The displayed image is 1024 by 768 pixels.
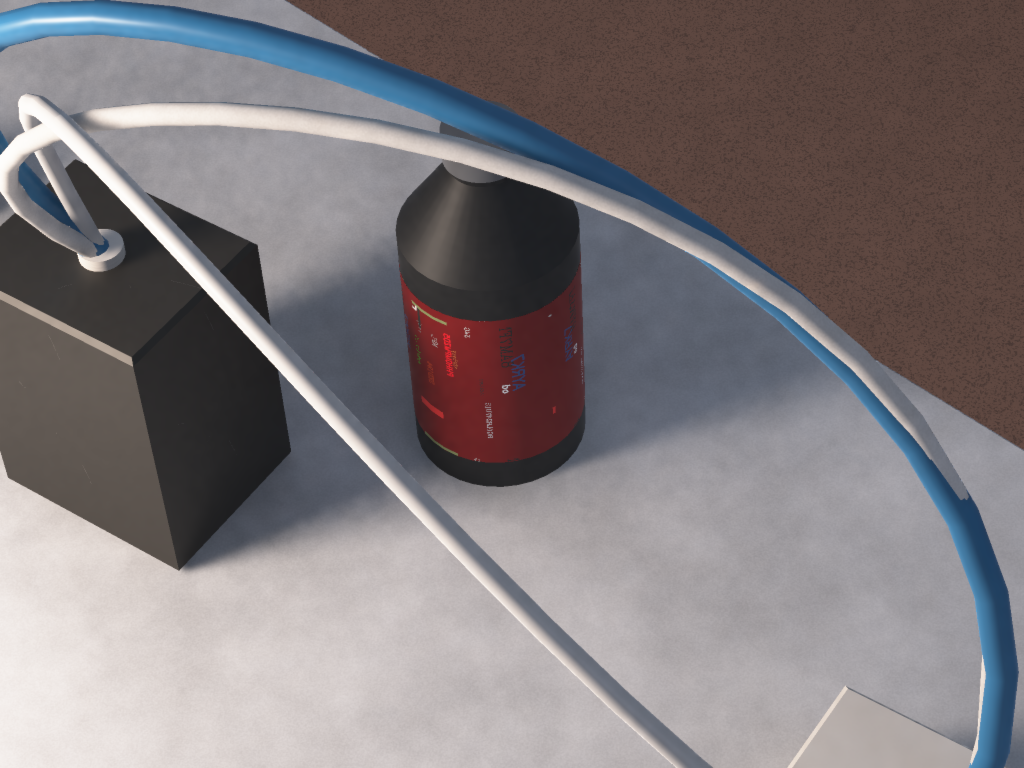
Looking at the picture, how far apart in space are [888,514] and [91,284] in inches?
12.60

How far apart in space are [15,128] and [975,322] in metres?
0.934

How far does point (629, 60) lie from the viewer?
6.948 ft

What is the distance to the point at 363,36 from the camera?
215.3cm

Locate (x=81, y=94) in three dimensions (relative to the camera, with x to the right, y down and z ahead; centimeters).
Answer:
(-20.0, -13.4, 118.3)

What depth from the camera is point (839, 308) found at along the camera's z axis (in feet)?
6.292

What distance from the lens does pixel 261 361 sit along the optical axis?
3.209ft

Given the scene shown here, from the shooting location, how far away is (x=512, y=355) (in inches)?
37.70

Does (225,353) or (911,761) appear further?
(225,353)

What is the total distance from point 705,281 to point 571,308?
136mm

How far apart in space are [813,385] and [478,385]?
0.508 ft

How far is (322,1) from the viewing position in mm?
2186

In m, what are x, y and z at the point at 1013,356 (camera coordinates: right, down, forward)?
(0.370, -0.020, 1.878)

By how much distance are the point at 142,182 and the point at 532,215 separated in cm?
27.4

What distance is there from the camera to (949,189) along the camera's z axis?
1999 millimetres

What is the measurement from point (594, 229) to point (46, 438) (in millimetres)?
266

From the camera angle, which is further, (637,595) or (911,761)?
(637,595)

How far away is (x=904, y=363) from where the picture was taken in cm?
187.8

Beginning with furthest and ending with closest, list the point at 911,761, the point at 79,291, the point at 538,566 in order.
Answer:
the point at 538,566 → the point at 79,291 → the point at 911,761

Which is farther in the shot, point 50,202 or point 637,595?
point 637,595

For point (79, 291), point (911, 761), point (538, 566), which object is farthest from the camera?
point (538, 566)

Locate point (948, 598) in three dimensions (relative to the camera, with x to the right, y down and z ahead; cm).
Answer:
(16.6, 8.1, 96.7)

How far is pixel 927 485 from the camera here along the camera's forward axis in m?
0.774
